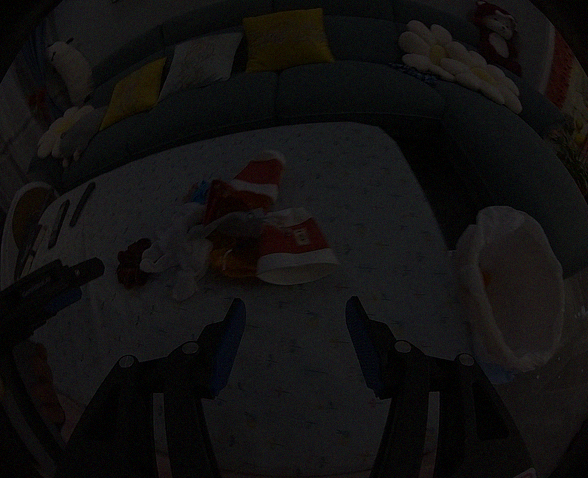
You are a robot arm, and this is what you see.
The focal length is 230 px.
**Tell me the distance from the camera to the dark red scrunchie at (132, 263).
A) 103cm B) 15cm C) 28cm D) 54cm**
C)

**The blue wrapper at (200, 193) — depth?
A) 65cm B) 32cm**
B)

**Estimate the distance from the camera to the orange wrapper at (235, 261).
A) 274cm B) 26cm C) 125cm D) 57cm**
B)

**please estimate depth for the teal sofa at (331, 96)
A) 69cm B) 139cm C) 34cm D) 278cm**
A)

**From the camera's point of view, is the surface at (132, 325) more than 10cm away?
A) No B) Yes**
B)

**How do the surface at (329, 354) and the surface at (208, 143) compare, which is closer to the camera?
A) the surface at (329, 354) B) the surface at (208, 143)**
A)

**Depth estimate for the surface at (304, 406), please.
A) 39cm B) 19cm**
B)

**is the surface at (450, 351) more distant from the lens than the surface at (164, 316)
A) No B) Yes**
A)

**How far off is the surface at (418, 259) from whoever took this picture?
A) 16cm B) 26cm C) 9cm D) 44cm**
B)

